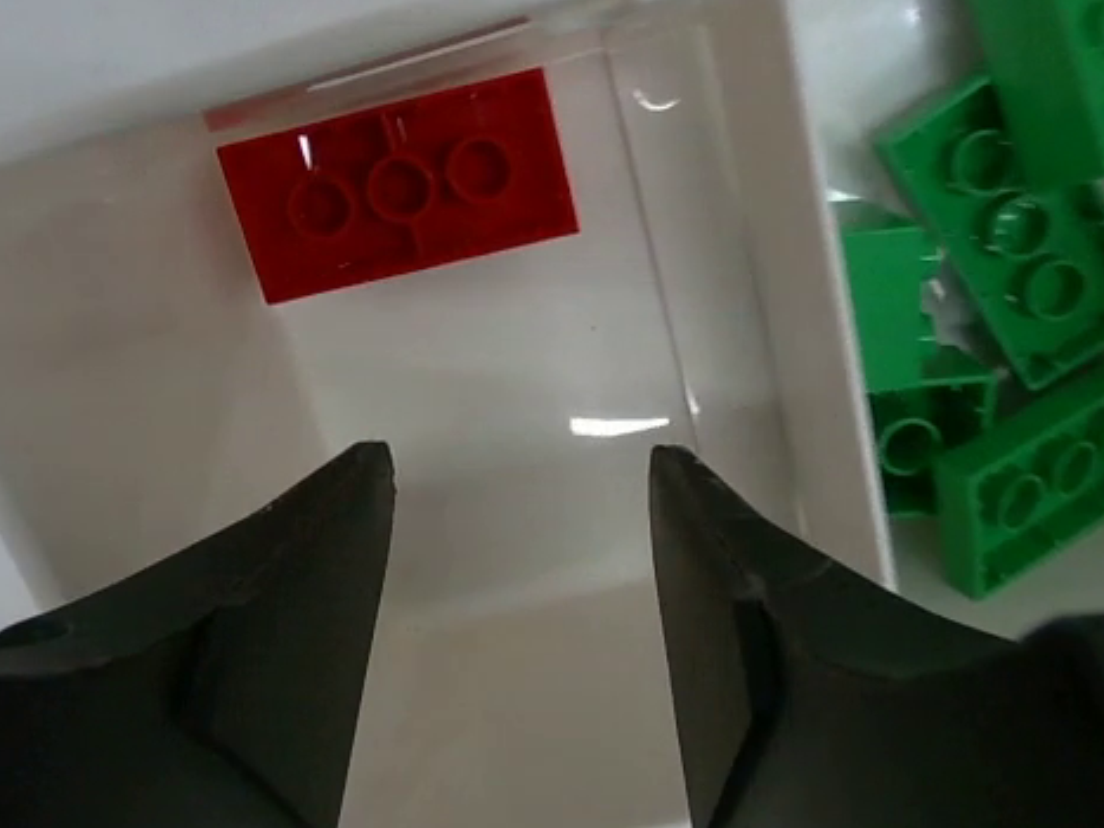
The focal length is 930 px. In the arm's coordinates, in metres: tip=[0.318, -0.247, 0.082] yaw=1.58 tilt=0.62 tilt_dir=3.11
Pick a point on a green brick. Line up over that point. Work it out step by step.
Green brick: at (1090, 8)
Where the gripper would land: (534, 357)
Error right in the picture ≈ 0.098 m
Error up in the picture ≈ 0.072 m
Picture right, in the arm's axes = (cos(yaw), sin(yaw)) = (cos(1.58), sin(1.58)) = (-0.009, 1.000)
Picture up, in the arm's axes = (-sin(yaw), cos(yaw)) = (-1.000, -0.009)
Move = error right · picture right + error up · picture up = 0.098 · (-0.009, 1.000) + 0.072 · (-1.000, -0.009) = (-0.073, 0.097) m
Goal = tip + move = (0.318, -0.247) + (-0.073, 0.097) = (0.245, -0.150) m
Length of the move = √((-0.073)² + 0.097²) = 0.121 m
Lined up to begin with (within 0.02 m)? 0.121 ≥ 0.02, so no
